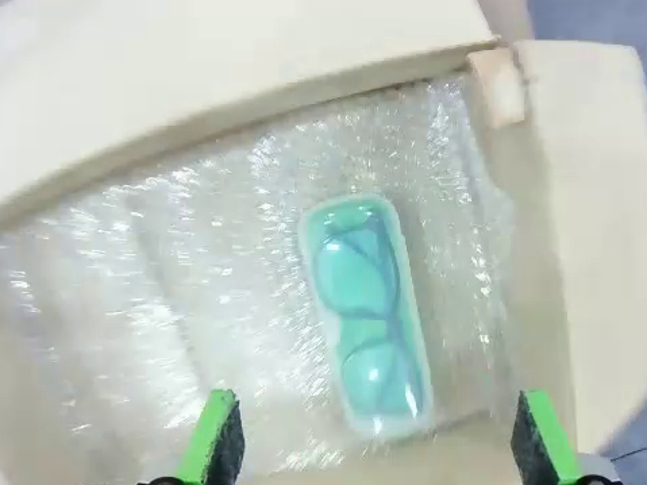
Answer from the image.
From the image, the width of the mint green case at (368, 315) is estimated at 2.0 inches.
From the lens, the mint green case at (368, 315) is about 11.4 inches away.
